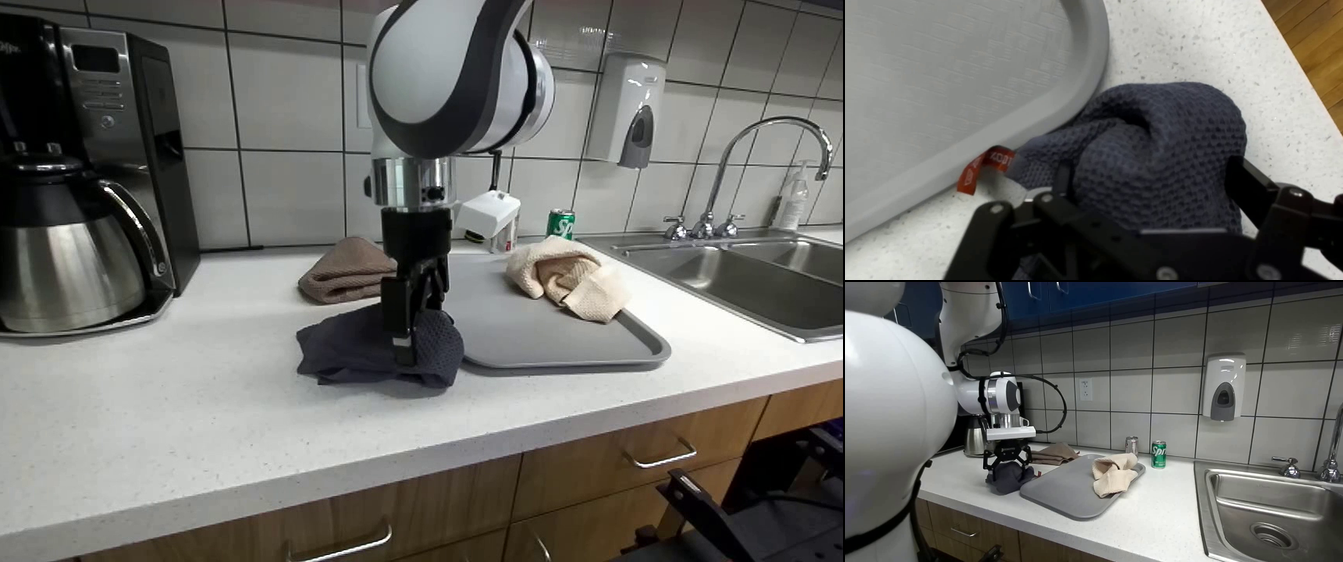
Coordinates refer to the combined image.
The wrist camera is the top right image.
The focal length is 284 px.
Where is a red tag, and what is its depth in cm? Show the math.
Location: (998, 158)
Opposite edges: (956, 189), (1011, 150)
Span in the image = √((1011 − 956)² + (189 − 150)²) = 67 px
Actual span ≈ 3.7 cm
Depth = focal length × actual span ÷ span in the image = 284 × 3.7 ÷ 67 = 15.7 cm
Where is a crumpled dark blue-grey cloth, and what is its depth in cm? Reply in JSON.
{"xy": [1187, 128], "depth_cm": 13.6}
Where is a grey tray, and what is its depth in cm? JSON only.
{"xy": [961, 78], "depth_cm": 17.3}
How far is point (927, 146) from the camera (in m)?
0.181
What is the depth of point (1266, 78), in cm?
18.6
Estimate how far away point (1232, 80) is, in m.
0.185
